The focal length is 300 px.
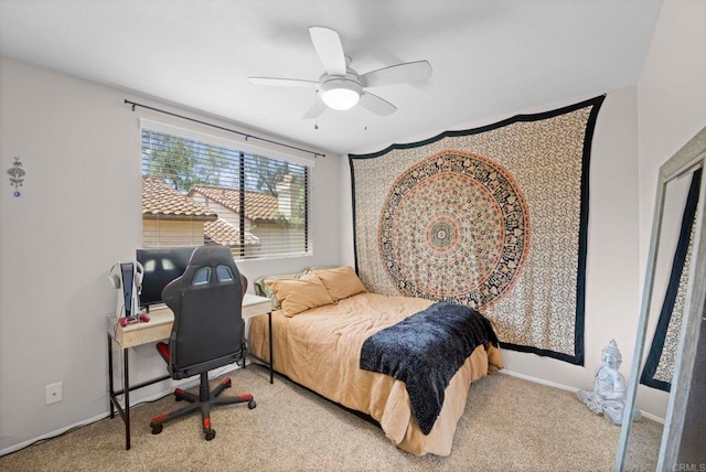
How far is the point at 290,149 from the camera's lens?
3469 millimetres

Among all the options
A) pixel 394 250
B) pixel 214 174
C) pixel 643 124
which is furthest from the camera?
pixel 394 250

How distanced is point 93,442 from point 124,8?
8.15 feet

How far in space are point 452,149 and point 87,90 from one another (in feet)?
9.92

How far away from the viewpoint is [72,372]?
2.03 metres

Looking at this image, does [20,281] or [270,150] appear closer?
[20,281]

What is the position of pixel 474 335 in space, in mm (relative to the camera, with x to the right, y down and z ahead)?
(1010, 827, 2494)

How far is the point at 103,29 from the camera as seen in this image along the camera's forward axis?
63.0 inches

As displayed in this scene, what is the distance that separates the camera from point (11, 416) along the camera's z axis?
182 cm

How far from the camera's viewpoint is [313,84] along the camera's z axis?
5.65ft

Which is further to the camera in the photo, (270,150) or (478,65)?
(270,150)

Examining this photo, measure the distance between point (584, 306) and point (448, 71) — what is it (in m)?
2.10

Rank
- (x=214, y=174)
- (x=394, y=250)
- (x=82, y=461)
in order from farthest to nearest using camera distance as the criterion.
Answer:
(x=394, y=250) → (x=214, y=174) → (x=82, y=461)

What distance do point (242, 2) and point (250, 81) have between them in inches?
14.9

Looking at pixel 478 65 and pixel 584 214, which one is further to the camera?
pixel 584 214

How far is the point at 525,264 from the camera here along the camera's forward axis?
8.65 ft

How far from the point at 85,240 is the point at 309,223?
2.13 meters

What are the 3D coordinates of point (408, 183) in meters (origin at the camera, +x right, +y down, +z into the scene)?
(0.62, -0.58, 3.35)

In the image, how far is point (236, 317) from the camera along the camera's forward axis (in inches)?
83.0

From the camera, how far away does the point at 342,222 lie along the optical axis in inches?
160

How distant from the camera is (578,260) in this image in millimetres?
2418

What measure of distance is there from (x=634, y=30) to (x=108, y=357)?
385 cm

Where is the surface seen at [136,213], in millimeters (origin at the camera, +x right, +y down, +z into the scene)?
(-1684, -176, 2338)
